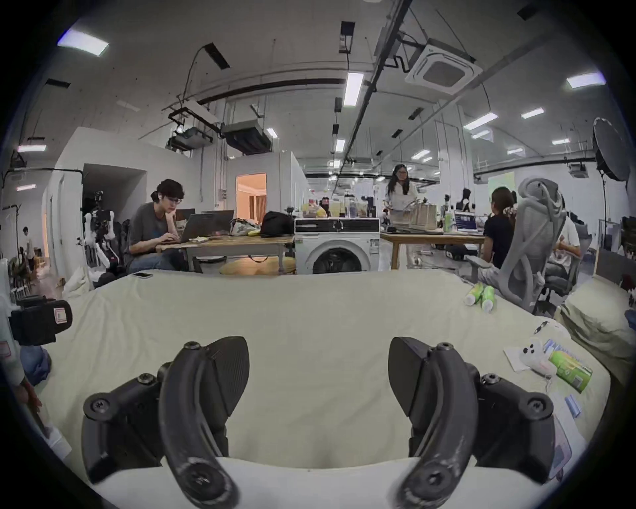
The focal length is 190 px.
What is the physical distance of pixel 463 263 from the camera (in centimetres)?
312.8

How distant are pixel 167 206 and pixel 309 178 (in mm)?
7025

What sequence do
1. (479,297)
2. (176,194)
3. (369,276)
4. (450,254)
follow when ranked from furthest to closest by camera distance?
(450,254) → (176,194) → (369,276) → (479,297)

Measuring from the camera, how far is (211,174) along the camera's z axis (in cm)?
511.9

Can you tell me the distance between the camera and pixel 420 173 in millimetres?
6977

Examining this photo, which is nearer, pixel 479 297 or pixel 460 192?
pixel 479 297

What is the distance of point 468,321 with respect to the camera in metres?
0.419

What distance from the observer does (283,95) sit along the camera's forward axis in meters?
4.717

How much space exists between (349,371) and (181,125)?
20.559 feet

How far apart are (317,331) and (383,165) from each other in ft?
28.693

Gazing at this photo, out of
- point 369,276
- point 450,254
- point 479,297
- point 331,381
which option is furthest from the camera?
point 450,254

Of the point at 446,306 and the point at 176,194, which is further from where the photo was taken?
the point at 176,194

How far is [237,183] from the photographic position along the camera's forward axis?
585.5cm

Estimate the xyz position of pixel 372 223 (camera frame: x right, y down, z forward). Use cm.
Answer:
(37.0, -21.2, 123.5)

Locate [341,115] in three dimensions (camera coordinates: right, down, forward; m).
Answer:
(0.948, -5.560, 6.173)

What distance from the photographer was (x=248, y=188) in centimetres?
633.5

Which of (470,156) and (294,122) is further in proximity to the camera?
(294,122)

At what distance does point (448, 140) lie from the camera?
4.539 meters

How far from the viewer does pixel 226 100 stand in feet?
14.049

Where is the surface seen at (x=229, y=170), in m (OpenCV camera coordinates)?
(-3.083, -2.909, 5.666)

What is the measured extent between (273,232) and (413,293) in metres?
0.889

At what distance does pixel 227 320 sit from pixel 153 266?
1.020 meters

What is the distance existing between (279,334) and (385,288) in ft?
1.568
